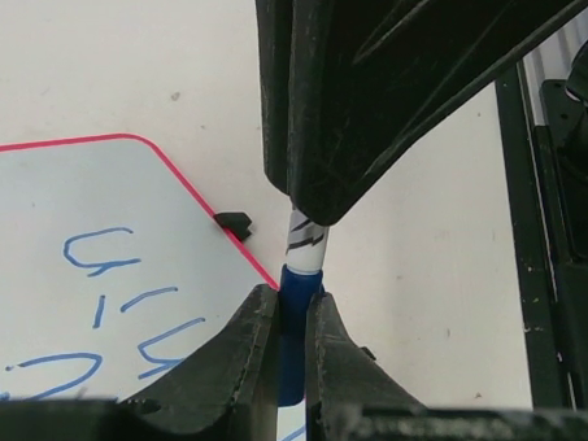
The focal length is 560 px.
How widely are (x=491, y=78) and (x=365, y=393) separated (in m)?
0.075

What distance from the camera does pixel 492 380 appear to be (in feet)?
1.294

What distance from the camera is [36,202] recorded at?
39.6 cm

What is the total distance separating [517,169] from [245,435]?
0.475 meters

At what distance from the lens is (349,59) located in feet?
0.366

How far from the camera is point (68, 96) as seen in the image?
0.583m

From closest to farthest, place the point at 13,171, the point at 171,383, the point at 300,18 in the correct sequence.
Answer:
the point at 171,383, the point at 300,18, the point at 13,171

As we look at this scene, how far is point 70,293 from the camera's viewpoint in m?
0.348

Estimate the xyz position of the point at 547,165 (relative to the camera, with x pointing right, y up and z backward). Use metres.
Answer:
(0.224, 0.049, -0.488)

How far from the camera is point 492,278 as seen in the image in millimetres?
438

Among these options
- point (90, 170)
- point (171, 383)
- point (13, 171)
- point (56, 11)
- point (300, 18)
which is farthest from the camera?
point (56, 11)

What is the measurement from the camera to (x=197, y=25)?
2.065 feet

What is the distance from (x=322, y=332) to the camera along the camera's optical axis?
107mm

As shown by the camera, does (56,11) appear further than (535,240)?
Yes

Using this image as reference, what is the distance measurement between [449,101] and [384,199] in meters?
0.367

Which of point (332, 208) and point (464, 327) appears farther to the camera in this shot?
point (464, 327)

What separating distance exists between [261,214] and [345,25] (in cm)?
38.2

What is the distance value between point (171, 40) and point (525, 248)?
0.423 meters

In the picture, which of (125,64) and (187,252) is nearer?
(187,252)

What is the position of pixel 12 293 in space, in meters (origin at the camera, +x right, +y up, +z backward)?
(-0.165, -0.043, -0.333)

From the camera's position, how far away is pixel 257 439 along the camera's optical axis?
8.0 cm

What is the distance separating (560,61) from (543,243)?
0.220 metres

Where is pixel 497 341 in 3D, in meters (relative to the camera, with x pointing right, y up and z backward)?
(0.152, -0.090, -0.409)
